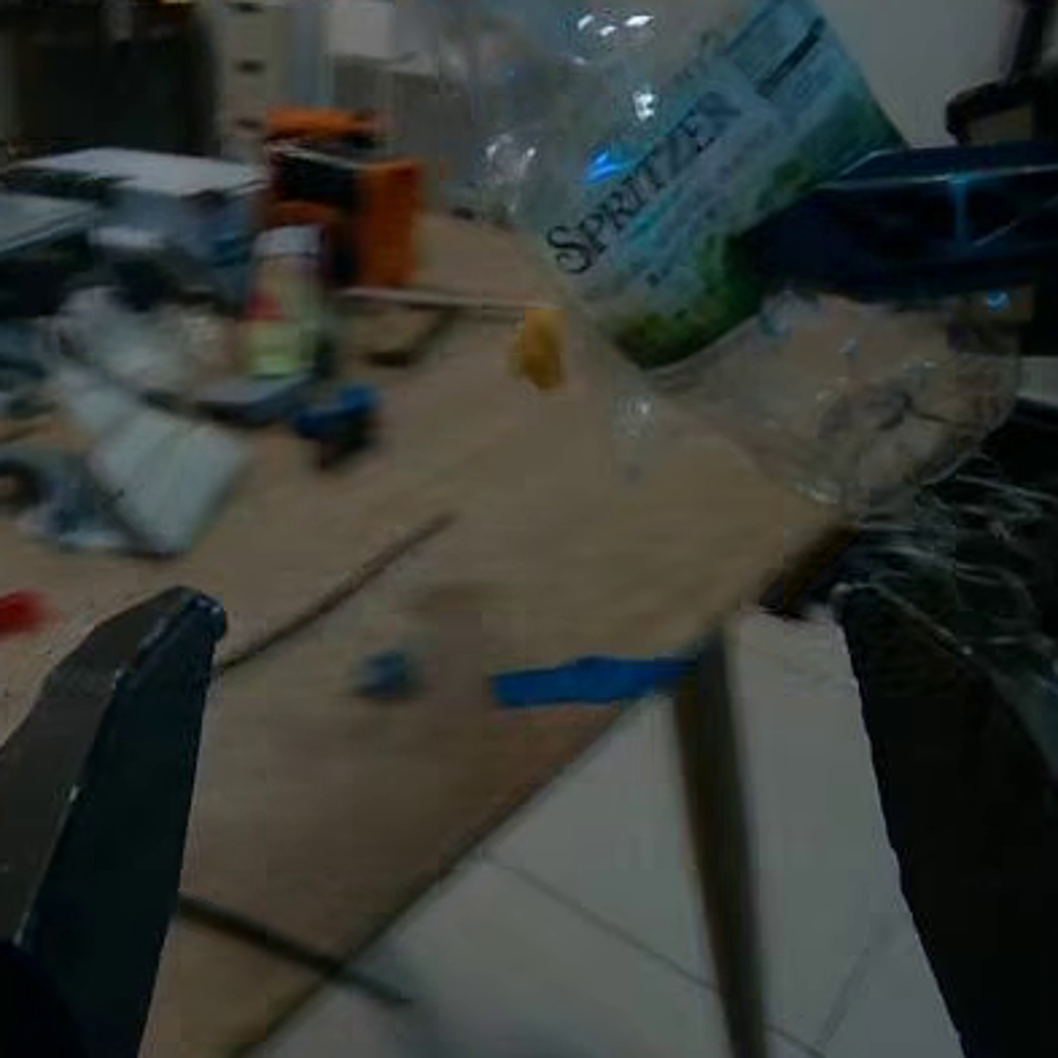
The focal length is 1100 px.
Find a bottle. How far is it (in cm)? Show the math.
Position in the image: (663, 90)
Endpoints: (526, 235), (828, 28)
Size in the image = √((828 - 526)² + (235 - 28)²) = 366 px
Real size ≈ 7.2 cm
Depth = focal length × real size / size in the image = 1100 × 7.2 / 366 = 21.6 cm
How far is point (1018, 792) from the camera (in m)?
0.08
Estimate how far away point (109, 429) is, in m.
0.50
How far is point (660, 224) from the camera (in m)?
0.23
